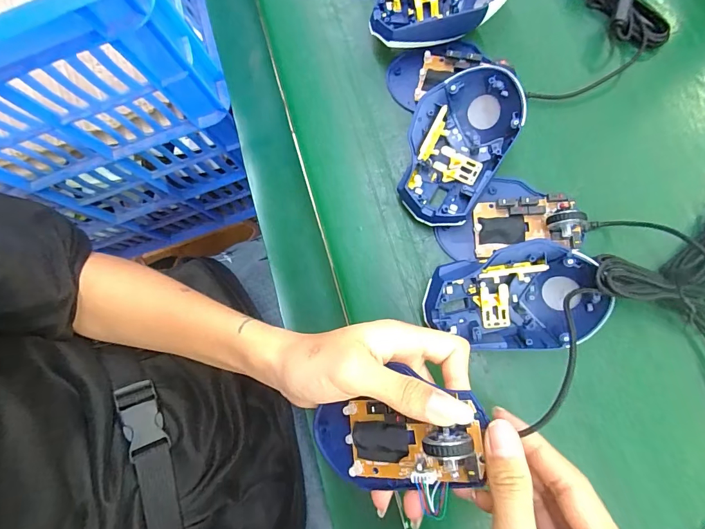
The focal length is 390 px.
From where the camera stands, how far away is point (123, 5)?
0.25 metres

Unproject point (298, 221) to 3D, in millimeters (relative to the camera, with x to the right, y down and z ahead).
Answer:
(-47, -37, 331)

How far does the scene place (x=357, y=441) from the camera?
236 mm

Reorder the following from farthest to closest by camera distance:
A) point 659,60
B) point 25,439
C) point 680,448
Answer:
point 659,60 → point 680,448 → point 25,439

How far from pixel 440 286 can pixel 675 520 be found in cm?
22.2

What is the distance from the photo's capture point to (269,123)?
0.36 m

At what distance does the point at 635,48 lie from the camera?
12.25 inches

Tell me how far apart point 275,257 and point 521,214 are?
0.655 feet

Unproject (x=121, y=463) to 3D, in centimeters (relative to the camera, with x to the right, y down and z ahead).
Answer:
(-17.5, 15.1, 29.3)

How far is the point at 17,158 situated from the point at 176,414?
0.29 m

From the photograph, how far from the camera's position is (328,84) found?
1.177 feet

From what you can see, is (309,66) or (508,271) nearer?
(508,271)

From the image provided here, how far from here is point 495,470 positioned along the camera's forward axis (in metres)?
0.19

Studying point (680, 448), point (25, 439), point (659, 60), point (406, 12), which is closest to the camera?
point (25, 439)

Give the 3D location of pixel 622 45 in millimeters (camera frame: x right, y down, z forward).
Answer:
(219, -178, 313)

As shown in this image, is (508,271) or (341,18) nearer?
(508,271)

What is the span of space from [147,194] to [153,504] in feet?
1.17

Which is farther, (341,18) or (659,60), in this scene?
(659,60)

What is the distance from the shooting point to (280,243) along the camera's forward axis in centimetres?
32.4

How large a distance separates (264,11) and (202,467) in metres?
0.42

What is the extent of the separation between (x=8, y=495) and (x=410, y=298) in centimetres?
28.2

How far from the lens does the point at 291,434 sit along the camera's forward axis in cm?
37.4

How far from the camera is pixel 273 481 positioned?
1.191 ft
